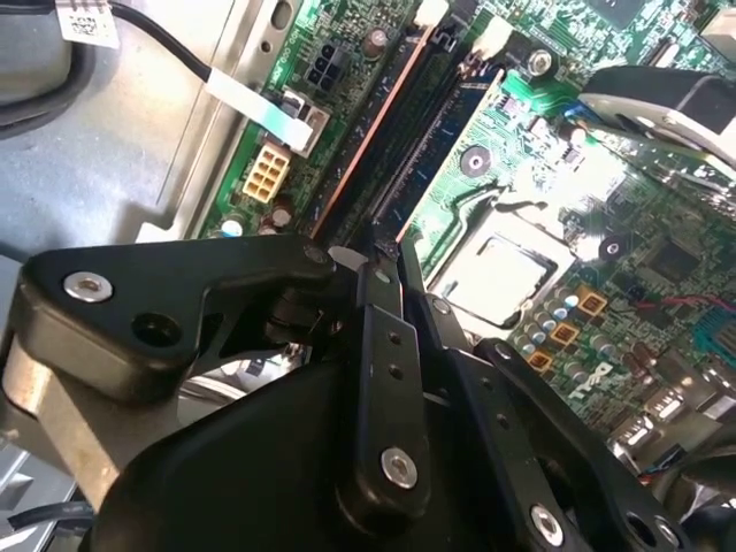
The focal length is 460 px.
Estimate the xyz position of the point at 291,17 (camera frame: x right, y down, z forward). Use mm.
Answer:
(-26, -88, 155)

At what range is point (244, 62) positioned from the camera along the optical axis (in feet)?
0.542

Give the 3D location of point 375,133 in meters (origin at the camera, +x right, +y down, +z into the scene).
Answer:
(0.003, -0.049, 0.158)

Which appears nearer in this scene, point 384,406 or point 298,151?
point 384,406

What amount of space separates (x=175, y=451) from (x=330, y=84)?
13.0cm

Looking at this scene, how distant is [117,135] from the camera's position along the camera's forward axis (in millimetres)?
177

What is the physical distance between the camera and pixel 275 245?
108 mm

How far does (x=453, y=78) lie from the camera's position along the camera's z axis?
0.152 m

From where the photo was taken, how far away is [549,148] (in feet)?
0.571

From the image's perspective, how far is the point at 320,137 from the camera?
6.32 inches

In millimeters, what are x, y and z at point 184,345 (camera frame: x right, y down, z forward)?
(-28, 11, 69)

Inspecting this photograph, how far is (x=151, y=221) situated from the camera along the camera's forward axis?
7.59 inches

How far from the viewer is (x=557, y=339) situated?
0.690 ft

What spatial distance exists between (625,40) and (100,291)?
7.04 inches

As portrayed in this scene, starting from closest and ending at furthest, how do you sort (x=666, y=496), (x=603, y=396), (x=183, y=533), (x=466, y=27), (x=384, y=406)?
(x=183, y=533), (x=384, y=406), (x=466, y=27), (x=666, y=496), (x=603, y=396)

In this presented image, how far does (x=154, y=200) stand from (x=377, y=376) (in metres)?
0.150

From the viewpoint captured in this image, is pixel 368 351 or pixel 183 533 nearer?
pixel 183 533

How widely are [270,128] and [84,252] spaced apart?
0.083m

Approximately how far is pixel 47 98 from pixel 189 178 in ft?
0.175

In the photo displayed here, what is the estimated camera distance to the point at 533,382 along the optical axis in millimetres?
110

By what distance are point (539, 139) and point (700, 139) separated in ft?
0.229

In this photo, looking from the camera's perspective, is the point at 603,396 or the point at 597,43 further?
the point at 603,396

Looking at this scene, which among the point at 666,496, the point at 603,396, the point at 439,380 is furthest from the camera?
the point at 603,396
